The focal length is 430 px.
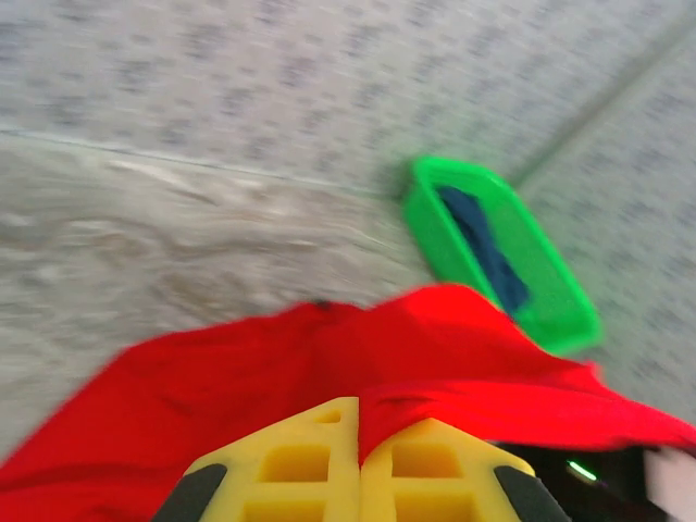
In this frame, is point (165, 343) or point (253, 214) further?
point (253, 214)

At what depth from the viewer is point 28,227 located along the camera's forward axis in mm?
416

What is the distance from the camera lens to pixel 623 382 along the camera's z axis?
0.726m

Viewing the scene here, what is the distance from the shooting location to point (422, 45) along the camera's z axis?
557mm

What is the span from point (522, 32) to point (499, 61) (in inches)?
1.82

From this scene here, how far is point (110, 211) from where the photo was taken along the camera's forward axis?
0.472m

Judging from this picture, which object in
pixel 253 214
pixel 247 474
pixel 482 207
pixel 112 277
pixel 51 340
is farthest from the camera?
pixel 482 207

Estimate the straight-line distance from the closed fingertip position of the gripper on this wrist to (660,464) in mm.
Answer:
262

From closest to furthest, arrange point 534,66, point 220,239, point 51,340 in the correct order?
point 51,340 → point 220,239 → point 534,66

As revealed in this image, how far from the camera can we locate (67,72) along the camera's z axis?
44.5 cm

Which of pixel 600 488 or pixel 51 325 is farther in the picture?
pixel 51 325

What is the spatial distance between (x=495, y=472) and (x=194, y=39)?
51.9cm

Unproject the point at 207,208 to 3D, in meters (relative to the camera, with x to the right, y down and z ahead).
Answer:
(-0.188, -0.069, 0.547)

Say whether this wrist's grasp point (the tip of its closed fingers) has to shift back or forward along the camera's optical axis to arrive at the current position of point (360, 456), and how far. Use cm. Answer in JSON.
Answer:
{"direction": "back", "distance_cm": 2.7}

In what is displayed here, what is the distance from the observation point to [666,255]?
68.2 centimetres

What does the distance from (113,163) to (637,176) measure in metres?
0.803

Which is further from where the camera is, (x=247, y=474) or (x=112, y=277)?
(x=112, y=277)

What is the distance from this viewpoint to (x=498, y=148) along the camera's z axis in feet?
2.619

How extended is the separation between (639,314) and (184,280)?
0.713 meters

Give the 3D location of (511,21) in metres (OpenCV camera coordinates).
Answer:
(0.213, -0.324, 0.568)

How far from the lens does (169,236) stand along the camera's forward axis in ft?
1.620

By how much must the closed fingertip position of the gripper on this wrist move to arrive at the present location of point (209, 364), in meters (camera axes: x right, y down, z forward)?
(-0.136, 0.062, 0.306)

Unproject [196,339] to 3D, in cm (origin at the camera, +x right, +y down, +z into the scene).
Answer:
(-15.4, 7.7, 41.8)

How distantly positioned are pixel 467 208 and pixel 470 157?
118 mm

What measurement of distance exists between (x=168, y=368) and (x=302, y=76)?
38.1 cm

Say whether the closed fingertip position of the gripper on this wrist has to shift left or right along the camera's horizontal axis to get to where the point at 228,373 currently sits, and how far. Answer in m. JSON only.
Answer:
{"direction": "left", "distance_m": 0.118}

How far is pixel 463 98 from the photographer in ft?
2.170
